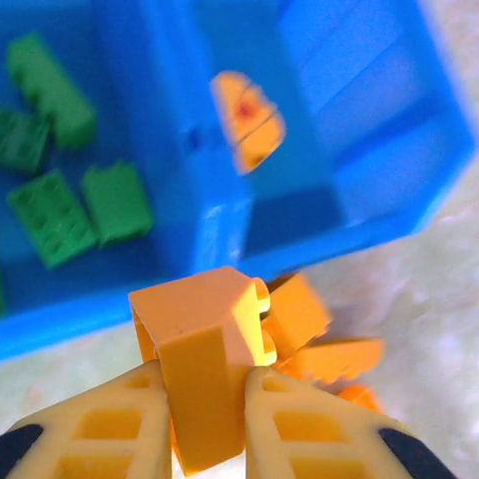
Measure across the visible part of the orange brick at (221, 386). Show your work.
Physical size ≈ 4.2 cm
Endpoints: (192, 277), (239, 453)
Size in pixels = sqrt((239 - 192)^2 + (453 - 277)^2) = 182 px
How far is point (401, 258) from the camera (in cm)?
31.8
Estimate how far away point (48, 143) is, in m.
0.241
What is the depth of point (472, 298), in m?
0.330
